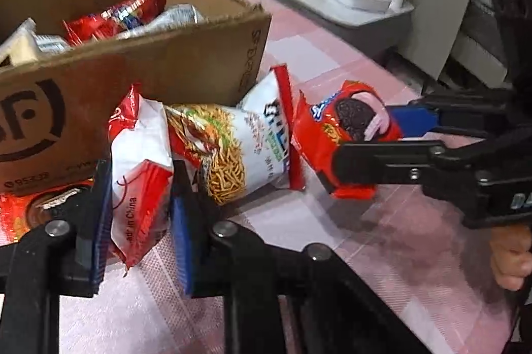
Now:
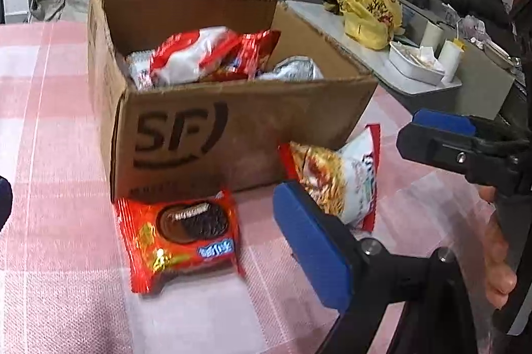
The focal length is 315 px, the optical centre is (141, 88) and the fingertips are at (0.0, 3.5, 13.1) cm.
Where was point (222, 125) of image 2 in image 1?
[60, 102]
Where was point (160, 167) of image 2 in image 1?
[18, 158]
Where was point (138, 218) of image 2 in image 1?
[12, 212]
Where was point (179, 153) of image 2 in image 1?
[30, 140]
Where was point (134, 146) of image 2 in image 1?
out of view
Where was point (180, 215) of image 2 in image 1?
[49, 204]
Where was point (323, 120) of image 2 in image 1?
[211, 71]
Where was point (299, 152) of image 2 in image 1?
[174, 115]
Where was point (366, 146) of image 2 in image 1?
[271, 93]
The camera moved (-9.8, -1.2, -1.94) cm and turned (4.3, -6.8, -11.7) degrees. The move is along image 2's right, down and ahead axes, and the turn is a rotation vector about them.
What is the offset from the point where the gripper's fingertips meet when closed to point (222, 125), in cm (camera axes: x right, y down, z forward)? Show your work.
In image 1: (60, 102)
Lens distortion: small
With the camera's turn undone = (60, 102) rotated by (-4.3, 6.8, 11.7) degrees = (95, 112)
Disparity in x = 95 - 222 = -127 px
Pixels from centre = 95 - 141 = -46 px
Depth = (focal length · move right - pixels from centre · move ahead) / disparity = (315 · (-9.8) - (-46) · (-1.94)) / (-127) = (-3087 - 89.24) / (-127) = -3176.24 / (-127) = 25.0 cm
Right of the camera ≈ 6.6 cm
Down from the camera ≈ 3.0 cm
From the fingertips = (right, down, depth) - fingertips = (6.6, 3.0, 25.0) - (0.0, 3.5, 13.1) = (6.6, -0.5, 11.9) cm
Is that point where the fingertips would close? no
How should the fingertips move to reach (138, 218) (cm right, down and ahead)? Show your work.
In image 1: (12, 212)
Lens distortion: too large to triangulate
Depth by eye ≈ 25.5 cm
Right of the camera ≈ -0.3 cm
Down from the camera ≈ 11.2 cm
From the fingertips = (right, down, depth) - fingertips = (-0.3, 11.2, 25.5) - (0.0, 3.5, 13.1) = (-0.3, 7.7, 12.4) cm
Is that point where the fingertips would close? no
